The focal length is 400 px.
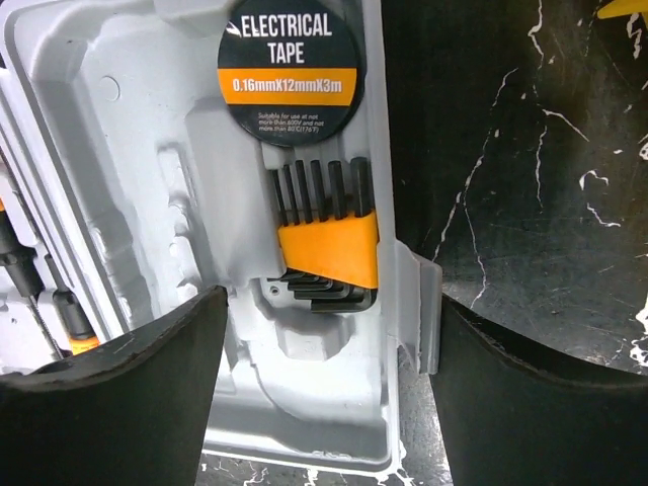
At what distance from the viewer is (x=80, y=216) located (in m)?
0.15

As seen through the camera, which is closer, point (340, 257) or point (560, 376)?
point (560, 376)

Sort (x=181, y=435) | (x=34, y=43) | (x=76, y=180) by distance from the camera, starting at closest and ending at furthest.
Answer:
(x=181, y=435), (x=34, y=43), (x=76, y=180)

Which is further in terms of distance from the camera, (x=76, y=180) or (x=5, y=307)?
(x=5, y=307)

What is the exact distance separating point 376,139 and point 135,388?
0.09 m

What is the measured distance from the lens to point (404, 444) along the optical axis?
0.20 metres

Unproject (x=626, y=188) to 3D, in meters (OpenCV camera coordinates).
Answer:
(0.096, -0.019, 0.126)

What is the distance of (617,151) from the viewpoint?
122mm

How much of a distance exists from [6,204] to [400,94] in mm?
163

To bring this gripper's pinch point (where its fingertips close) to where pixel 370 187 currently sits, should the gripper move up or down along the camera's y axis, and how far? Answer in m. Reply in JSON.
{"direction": "up", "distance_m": 0.038}

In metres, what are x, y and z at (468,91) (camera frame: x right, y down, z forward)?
(0.044, -0.049, 0.124)

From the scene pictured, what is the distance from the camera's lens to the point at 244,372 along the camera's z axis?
0.625 ft

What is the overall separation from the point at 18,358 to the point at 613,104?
0.29 m

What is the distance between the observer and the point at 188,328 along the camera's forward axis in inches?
4.24

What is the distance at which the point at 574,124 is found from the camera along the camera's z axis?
0.398 ft

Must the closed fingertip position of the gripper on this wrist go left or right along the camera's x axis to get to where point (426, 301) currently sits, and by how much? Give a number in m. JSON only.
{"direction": "right", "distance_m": 0.031}

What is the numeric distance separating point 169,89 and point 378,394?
0.498 ft

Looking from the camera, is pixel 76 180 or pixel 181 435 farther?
pixel 76 180

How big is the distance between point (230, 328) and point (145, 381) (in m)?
0.09

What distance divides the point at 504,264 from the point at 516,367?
0.08 metres

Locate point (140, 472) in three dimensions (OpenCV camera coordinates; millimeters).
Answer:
(-38, 46, 80)

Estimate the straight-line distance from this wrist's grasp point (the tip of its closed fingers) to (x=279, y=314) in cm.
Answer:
2.2

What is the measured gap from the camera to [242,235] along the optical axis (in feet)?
0.48

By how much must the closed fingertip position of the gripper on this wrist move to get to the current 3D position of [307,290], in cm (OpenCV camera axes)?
(-0.6, -0.3, 0.2)

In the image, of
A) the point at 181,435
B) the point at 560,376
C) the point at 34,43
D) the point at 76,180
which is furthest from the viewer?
the point at 76,180

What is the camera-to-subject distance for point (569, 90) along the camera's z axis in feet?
0.39

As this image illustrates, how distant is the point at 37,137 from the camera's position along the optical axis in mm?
140
